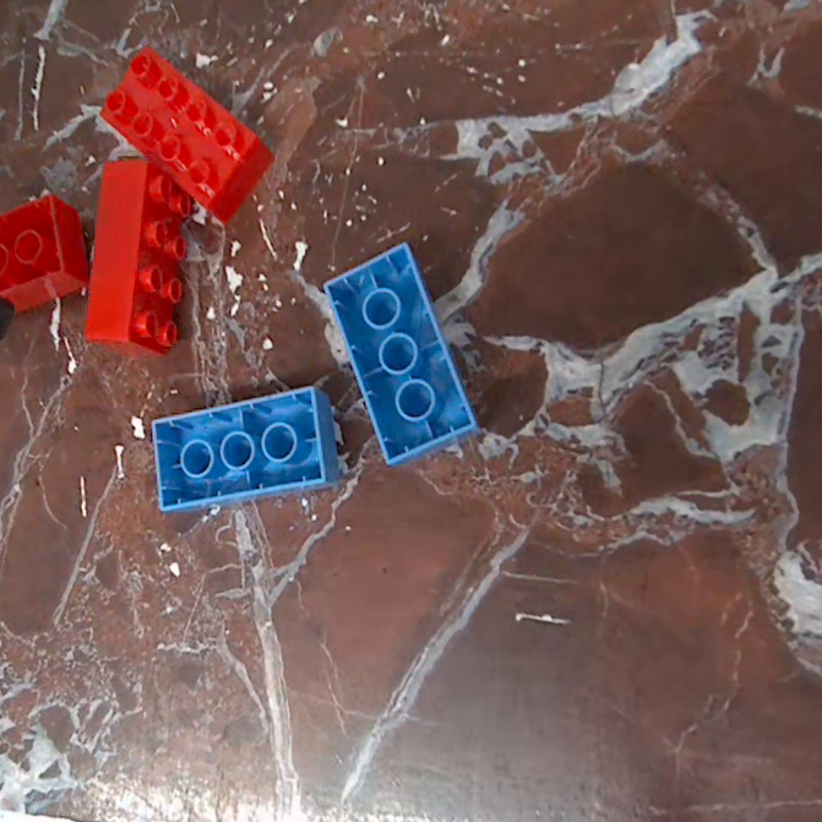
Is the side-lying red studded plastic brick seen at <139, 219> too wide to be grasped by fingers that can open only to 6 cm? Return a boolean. False
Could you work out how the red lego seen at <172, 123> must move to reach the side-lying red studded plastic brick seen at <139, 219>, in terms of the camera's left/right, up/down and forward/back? Left 1.0 cm, down 3.8 cm, back 1.3 cm
